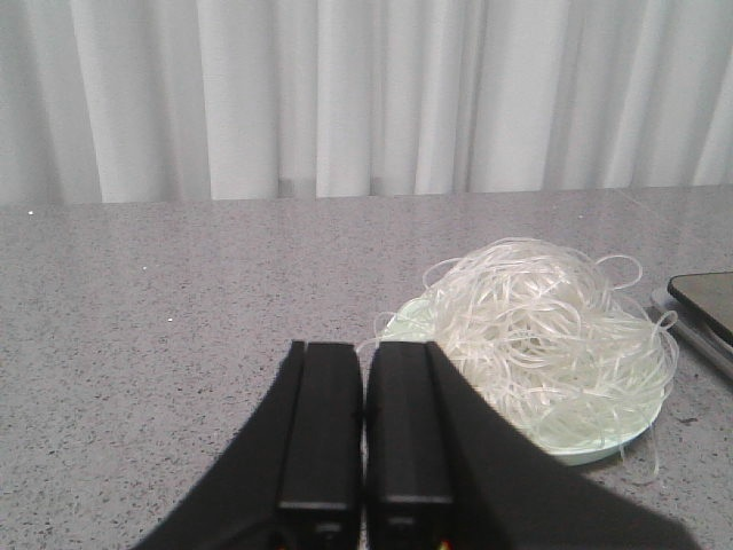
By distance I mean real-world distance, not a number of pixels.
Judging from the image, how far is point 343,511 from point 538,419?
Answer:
About 27.8 centimeters.
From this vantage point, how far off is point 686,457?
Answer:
That's 33.0 centimeters.
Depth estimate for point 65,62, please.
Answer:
Estimated at 63.8 centimeters.
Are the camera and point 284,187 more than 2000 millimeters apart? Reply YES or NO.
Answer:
NO
